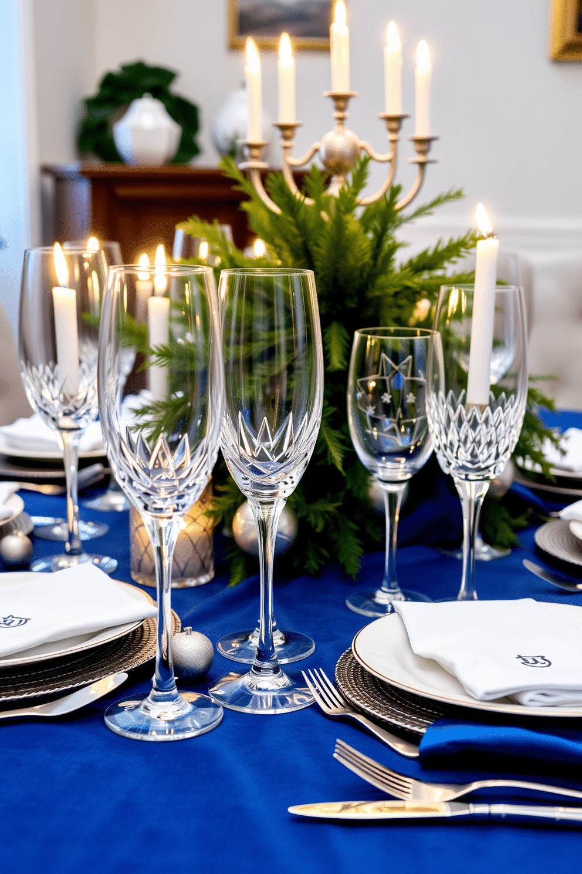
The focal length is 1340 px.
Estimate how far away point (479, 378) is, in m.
0.863
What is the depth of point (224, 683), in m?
0.783
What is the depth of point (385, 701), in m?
0.731
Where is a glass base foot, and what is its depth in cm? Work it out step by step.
Pixel: (163, 718)
Opposite edges: (105, 720), (222, 715)
Apparent size = √((222 − 105)² + (720 − 715)²) = 117 px
Actual size ≈ 6.5 cm
Depth = focal length × actual size ÷ apparent size = 1340 × 6.5 ÷ 117 = 74.4 cm
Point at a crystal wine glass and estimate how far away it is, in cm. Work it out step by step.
Pixel: (161, 447)
Opposite edges: (158, 266), (161, 738)
Apparent size = √((161 − 158)² + (738 − 266)²) = 472 px
Actual size ≈ 25.0 cm
Depth = focal length × actual size ÷ apparent size = 1340 × 25.0 ÷ 472 = 71.0 cm
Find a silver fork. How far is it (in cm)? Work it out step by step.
Pixel: (345, 709)
Opposite edges: (301, 672), (417, 757)
Apparent size = √((417 − 301)² + (757 − 672)²) = 144 px
Actual size ≈ 8.1 cm
Depth = focal length × actual size ÷ apparent size = 1340 × 8.1 ÷ 144 = 75.4 cm
